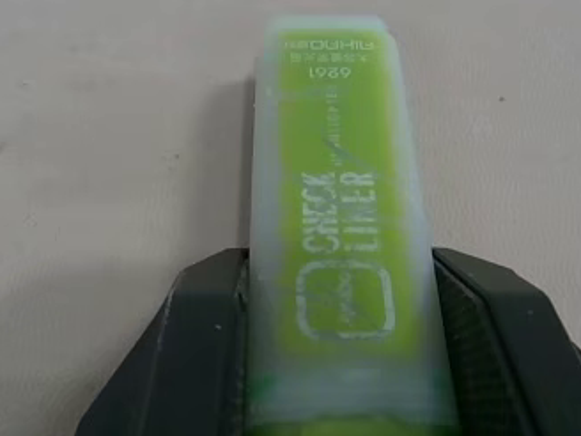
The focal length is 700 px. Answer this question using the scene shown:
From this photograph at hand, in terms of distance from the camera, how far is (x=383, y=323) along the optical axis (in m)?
0.087

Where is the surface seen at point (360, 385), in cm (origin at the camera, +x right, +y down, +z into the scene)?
(0.8, 1.9, 8.1)

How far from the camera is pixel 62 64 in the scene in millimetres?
145

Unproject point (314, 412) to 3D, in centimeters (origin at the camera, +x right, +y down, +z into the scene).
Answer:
(0.3, 2.2, 8.0)

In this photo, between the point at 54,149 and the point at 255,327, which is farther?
the point at 54,149

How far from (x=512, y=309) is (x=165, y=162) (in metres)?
0.071

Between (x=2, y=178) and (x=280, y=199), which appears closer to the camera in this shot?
(x=280, y=199)

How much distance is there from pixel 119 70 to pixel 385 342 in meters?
0.088

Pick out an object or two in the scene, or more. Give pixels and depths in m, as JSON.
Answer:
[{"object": "highlighter", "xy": [335, 247], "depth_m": 0.095}]

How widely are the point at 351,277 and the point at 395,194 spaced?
1.8 cm

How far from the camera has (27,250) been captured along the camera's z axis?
0.377 feet

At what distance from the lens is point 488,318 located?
7.6cm

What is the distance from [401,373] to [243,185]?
5.0 cm

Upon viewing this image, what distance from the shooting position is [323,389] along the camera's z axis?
81 millimetres

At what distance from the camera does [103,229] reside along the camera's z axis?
11.7cm

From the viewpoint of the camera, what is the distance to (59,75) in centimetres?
14.3

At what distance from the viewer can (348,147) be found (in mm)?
109

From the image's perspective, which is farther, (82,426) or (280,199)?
(280,199)
